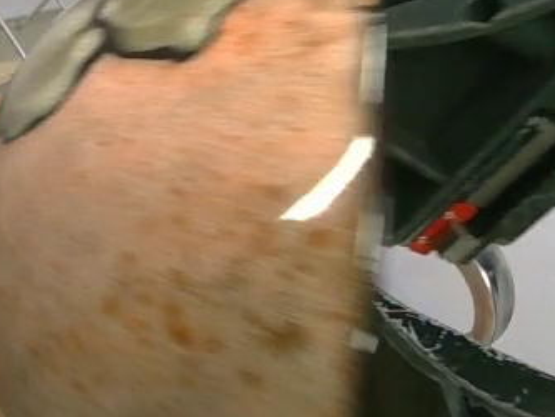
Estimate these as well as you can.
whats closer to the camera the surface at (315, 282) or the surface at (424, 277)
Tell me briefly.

The surface at (315, 282) is closer to the camera.

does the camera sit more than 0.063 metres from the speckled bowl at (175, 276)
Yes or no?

Yes

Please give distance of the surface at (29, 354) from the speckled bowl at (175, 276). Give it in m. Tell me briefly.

~0.026 metres

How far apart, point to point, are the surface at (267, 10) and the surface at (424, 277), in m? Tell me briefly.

Roughly 0.817 metres in a straight line.

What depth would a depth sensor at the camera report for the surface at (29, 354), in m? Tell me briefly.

Around 0.092 metres.

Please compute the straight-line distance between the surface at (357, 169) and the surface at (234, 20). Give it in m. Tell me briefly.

I get 0.027 metres.

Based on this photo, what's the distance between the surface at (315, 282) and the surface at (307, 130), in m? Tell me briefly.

Estimated: 0.017 metres.

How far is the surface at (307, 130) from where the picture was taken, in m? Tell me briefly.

Around 0.082 metres.

